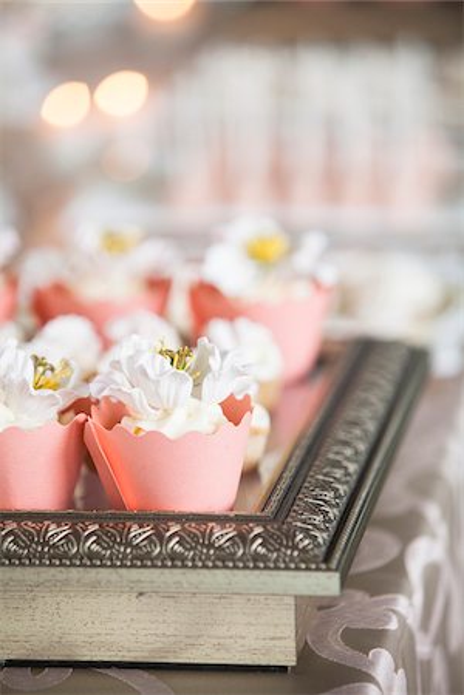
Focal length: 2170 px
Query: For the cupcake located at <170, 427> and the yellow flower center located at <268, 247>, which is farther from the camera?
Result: The yellow flower center.
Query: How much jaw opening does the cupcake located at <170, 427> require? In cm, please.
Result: Around 7.2 centimeters.
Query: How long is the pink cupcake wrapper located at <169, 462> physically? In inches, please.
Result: Around 2.6 inches.
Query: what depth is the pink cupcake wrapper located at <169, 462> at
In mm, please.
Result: Around 951 millimeters.
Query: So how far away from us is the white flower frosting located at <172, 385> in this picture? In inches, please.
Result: Around 37.6 inches.
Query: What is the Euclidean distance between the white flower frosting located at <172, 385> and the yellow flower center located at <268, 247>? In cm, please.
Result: Around 33.2 centimeters.
